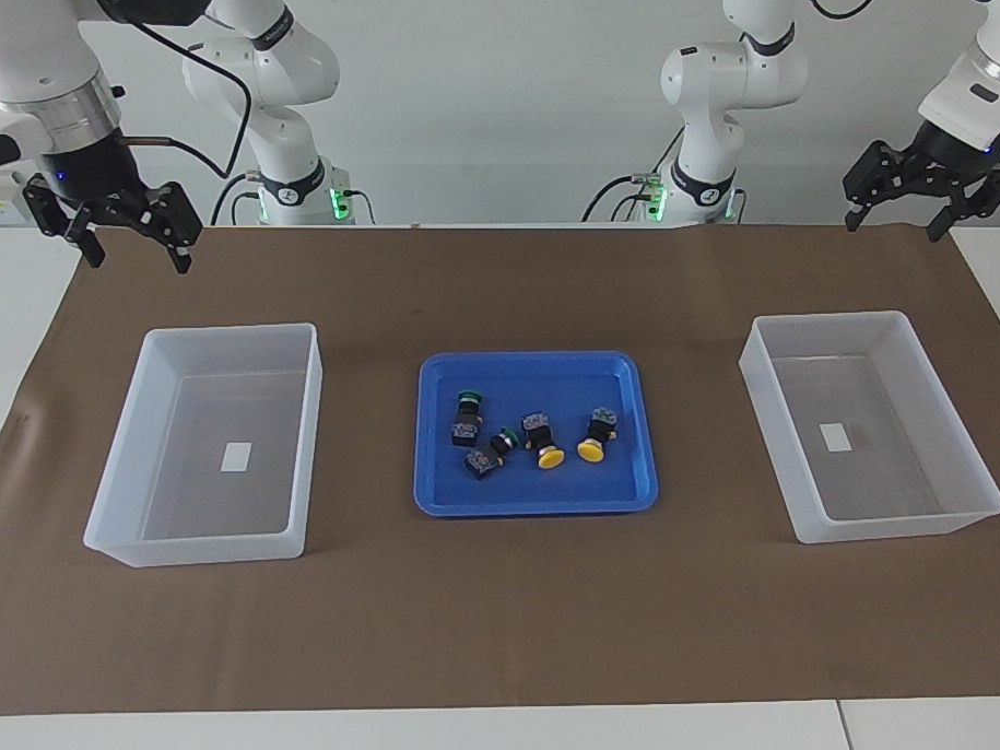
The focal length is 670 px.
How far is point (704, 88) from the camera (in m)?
1.12
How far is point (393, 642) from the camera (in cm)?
82.0
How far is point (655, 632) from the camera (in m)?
0.83
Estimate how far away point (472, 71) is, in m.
1.68
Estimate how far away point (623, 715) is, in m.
0.78
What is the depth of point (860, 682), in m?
0.80
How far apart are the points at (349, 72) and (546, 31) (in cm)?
49.6
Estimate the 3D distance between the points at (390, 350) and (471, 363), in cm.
13.7
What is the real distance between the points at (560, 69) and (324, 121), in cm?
62.9
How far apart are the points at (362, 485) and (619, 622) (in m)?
0.39
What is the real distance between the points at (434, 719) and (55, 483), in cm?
61.2
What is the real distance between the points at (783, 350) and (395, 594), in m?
0.70
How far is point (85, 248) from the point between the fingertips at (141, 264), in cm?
5.1
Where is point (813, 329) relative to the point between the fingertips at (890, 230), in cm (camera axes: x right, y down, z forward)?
5.4, 9.7, 30.1
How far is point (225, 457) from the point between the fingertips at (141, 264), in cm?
34.6
